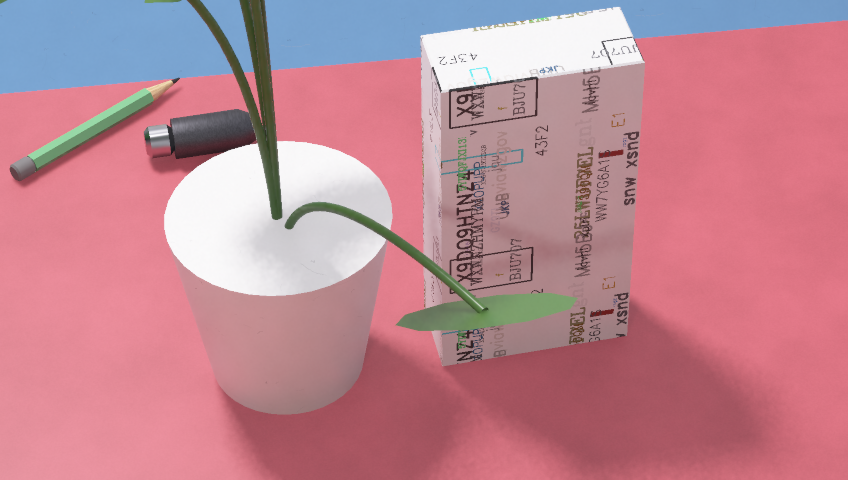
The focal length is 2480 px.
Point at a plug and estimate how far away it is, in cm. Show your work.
Pixel: (200, 134)
Opposite edges: (196, 115), (202, 154)
Span in pixels = sqrt((202 - 196)^2 + (154 - 115)^2) = 39 px
Actual span ≈ 1.9 cm
Depth = focal length * actual span / span in pixels = 2480 * 1.9 / 39 = 120.8 cm
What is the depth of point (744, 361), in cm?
112.9
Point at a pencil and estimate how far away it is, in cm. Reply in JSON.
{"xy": [88, 131], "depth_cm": 123.9}
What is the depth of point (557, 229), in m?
1.08
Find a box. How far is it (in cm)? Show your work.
Pixel: (532, 174)
Opposite edges: (423, 187), (636, 185)
Span in pixels = sqrt((636 - 423)^2 + (187 - 185)^2) = 213 px
Actual span ≈ 9.3 cm
Depth = focal length * actual span / span in pixels = 2480 * 9.3 / 213 = 108.3 cm
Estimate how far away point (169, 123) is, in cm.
125.4
